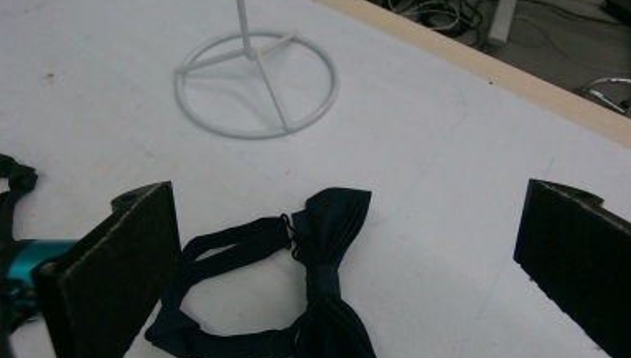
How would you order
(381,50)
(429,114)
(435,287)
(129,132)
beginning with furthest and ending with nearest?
(381,50) → (429,114) → (129,132) → (435,287)

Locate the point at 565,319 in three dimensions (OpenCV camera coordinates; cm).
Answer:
(14.2, 7.9, 20.4)

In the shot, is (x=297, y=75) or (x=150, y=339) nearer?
(x=150, y=339)

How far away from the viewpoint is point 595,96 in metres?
1.213

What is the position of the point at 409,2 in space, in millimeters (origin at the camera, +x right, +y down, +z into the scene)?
(418, -786, 1599)

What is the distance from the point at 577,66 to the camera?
1426 millimetres

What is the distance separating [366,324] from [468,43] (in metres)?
1.536

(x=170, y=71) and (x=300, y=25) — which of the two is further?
(x=300, y=25)

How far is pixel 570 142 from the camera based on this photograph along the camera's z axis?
0.924 feet

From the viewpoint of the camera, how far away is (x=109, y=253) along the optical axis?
0.064m

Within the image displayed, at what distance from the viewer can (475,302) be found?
0.207 metres

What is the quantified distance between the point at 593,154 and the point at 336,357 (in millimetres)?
252

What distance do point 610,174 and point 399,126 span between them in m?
0.156

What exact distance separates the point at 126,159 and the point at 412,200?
0.669 ft

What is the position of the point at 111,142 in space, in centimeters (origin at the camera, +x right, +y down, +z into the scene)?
(-15.1, -2.7, 26.1)

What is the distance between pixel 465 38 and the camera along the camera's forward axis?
1488mm

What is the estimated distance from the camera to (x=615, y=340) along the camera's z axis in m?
0.066

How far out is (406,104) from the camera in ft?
0.979

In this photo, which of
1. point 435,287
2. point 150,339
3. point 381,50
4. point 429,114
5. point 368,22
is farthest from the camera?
point 368,22

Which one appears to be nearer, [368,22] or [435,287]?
[435,287]

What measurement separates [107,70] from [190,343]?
0.249m

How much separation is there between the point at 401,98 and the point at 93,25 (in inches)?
11.90

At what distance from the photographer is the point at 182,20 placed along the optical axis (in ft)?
1.159
